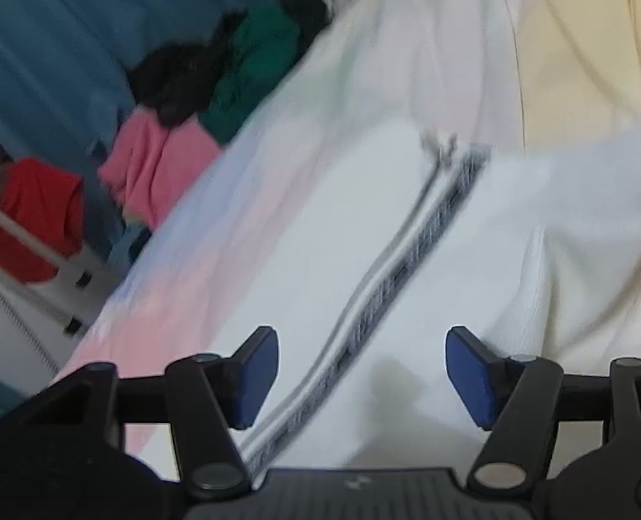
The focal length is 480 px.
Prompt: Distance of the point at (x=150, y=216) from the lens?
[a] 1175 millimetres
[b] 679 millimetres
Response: a

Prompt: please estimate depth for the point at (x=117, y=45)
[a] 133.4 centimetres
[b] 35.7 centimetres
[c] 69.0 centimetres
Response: a

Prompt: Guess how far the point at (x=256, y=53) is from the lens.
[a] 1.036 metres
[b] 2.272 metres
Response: a

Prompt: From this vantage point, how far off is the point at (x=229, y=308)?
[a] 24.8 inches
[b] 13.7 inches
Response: b

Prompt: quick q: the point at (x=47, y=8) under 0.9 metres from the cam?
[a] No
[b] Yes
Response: a

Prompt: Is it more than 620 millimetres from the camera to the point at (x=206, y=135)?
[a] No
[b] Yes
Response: b

